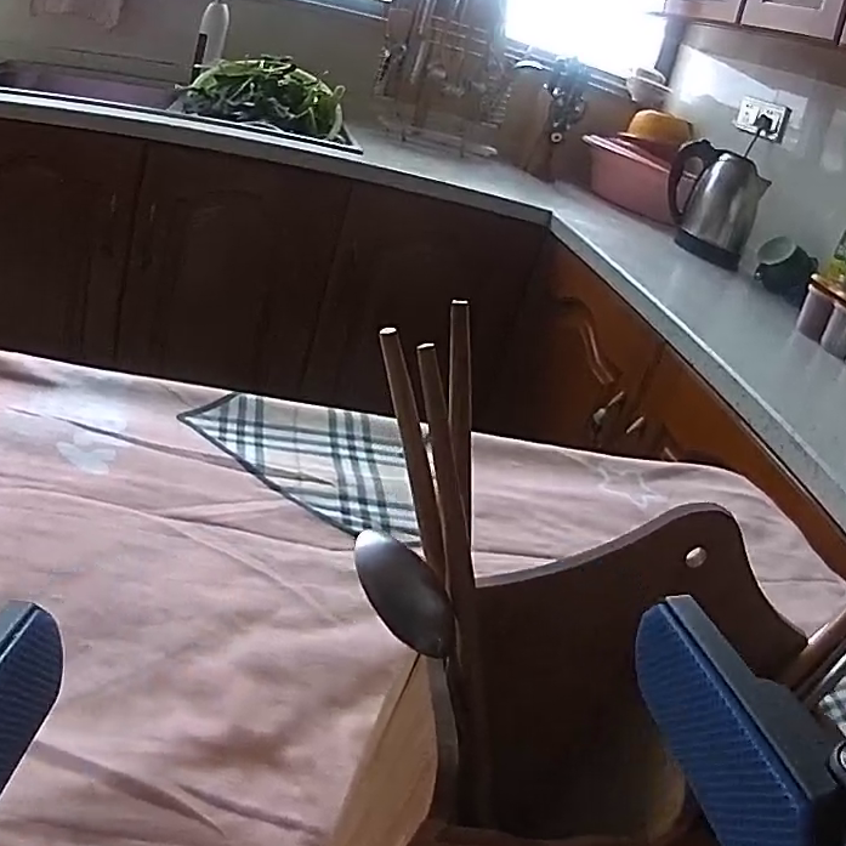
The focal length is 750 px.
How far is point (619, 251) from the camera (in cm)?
112.6
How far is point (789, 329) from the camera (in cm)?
103.1
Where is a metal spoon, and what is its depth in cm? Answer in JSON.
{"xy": [403, 589], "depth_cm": 16.6}
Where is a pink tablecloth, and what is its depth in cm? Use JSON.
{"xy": [87, 569], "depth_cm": 35.5}
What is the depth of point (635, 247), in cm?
120.9
